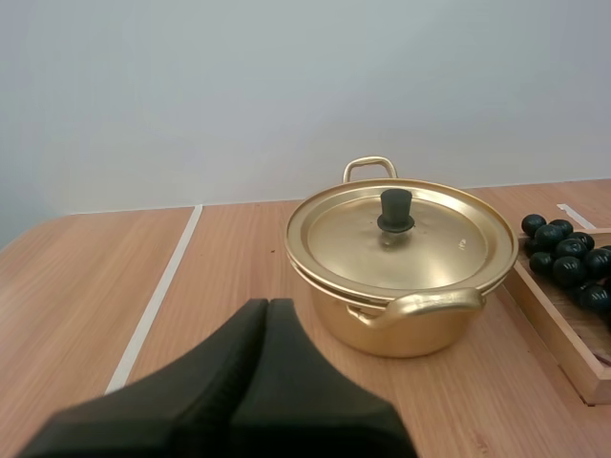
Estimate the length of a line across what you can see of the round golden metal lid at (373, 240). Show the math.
Physical size ~ 16.6 cm
Edges: (287, 247), (511, 229)
Size in pixels = sqrt((511 - 287)**2 + (247 - 229)**2) = 225 px
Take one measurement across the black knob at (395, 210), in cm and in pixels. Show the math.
Physical size ~ 3.2 cm
Edges: (395, 189), (395, 232)
Size in pixels = 232 - 189 = 43 px
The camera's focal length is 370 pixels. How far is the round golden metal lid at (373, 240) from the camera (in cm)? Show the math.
Distance = focal length * physical size / size in pixels = 370 * 16.6 / 225 = 27.3 cm
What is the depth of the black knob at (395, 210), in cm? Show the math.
Distance = focal length * physical size / size in pixels = 370 * 3.2 / 43 = 27.5 cm
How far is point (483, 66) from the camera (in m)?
0.418
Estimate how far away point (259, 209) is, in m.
0.484
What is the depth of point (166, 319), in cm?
31.9
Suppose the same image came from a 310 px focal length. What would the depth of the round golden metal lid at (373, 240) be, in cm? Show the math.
Distance = focal length * physical size / size in pixels = 310 * 16.6 / 225 = 22.9 cm
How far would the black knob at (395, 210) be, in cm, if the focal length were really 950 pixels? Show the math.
Distance = focal length * physical size / size in pixels = 950 * 3.2 / 43 = 70.7 cm
